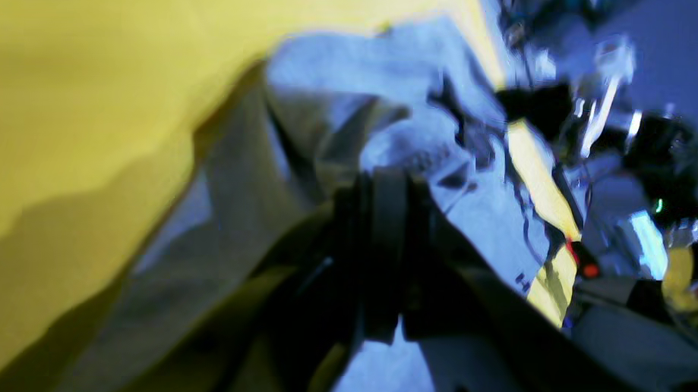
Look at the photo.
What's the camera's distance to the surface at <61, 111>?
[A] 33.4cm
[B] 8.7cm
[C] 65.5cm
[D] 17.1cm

[D] 17.1cm

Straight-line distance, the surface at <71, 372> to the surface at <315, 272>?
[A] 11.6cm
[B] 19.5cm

[A] 11.6cm

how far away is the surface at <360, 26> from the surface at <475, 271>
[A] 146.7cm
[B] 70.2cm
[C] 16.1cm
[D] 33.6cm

[D] 33.6cm

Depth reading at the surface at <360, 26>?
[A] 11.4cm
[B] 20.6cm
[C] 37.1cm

[C] 37.1cm

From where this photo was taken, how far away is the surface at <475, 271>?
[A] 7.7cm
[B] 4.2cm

[A] 7.7cm

